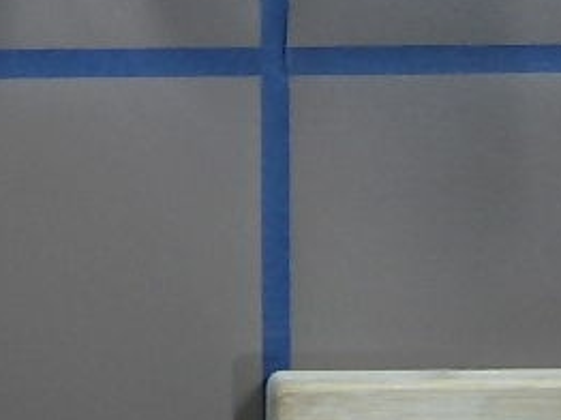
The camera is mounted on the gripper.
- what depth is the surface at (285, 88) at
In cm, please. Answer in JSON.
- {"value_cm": 34.1}
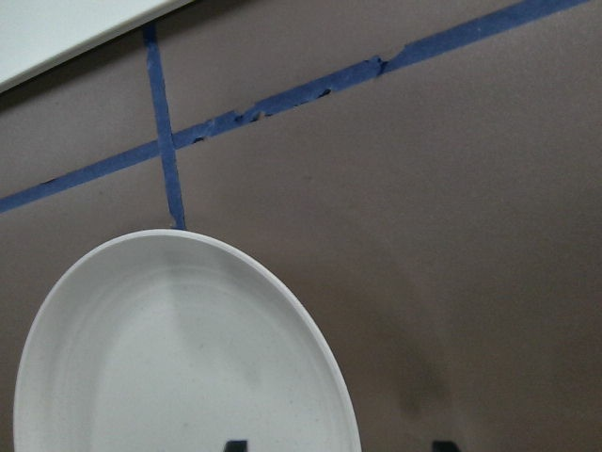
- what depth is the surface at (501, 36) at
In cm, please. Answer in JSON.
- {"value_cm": 18.5}
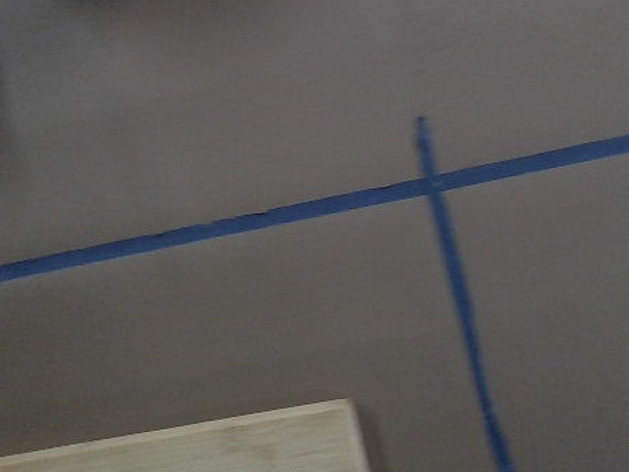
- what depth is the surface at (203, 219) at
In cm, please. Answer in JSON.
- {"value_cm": 37.9}
